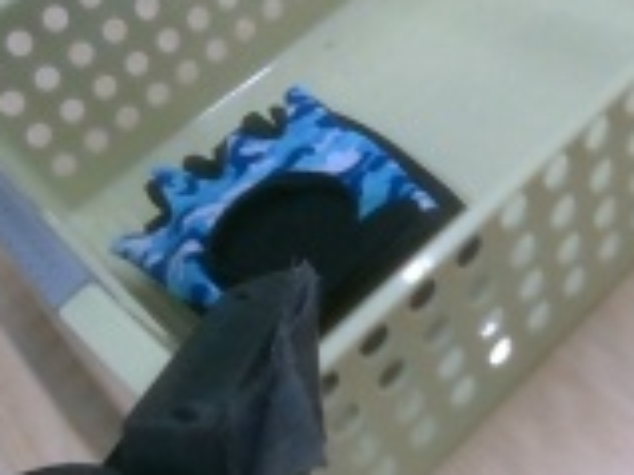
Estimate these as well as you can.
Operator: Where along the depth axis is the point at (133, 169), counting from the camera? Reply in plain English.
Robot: Approximately 14.5 inches.
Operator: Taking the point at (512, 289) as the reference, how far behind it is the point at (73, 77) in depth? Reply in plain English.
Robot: Something like 5.1 inches.
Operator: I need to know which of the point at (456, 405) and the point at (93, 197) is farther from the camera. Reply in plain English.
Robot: The point at (93, 197), by depth.
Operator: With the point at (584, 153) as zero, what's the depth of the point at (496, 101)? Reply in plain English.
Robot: The point at (496, 101) is 4.8 inches farther back.
